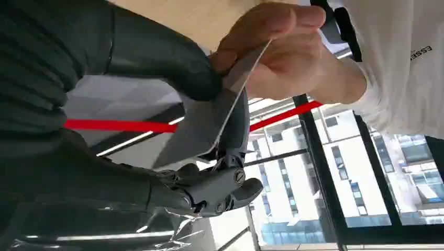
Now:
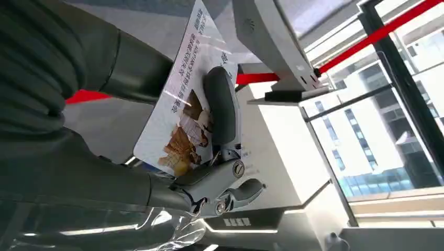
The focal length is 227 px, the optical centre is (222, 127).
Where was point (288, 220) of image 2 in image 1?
out of view
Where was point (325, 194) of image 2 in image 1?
[249, 239]
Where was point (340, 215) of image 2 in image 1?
out of view
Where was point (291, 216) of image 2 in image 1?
out of view
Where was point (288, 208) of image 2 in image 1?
out of view
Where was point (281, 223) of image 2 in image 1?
out of view
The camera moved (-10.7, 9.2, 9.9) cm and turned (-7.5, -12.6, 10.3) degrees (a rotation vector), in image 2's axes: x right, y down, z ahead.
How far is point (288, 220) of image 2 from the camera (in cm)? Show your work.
Same point in image 1: out of view, so can't triangulate
Depth by eye ≈ 338.6 cm
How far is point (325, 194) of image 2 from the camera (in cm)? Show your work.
Same point in image 1: (249, 239)
Lens distortion: small
With the camera's turn undone = (249, 239) rotated by (7.5, 12.6, -10.3) degrees = (316, 199)
Parallax in x = 316 − 325 = -9 px, too small to triangulate
Depth by eye ≈ 358.0 cm
